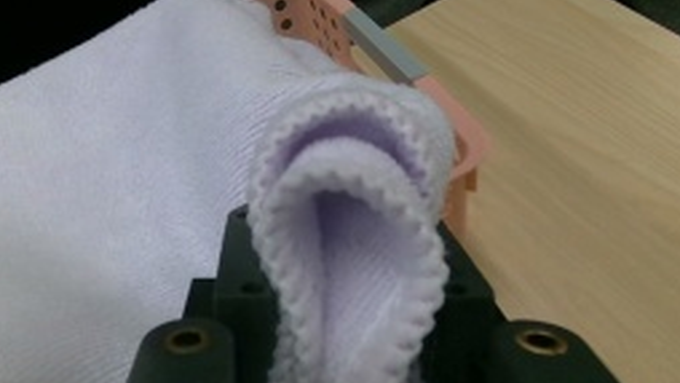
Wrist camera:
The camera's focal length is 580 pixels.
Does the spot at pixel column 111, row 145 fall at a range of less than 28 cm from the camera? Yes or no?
Yes
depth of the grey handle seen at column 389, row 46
33.0 cm or so.
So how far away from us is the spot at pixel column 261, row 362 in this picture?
8.1 cm or so.
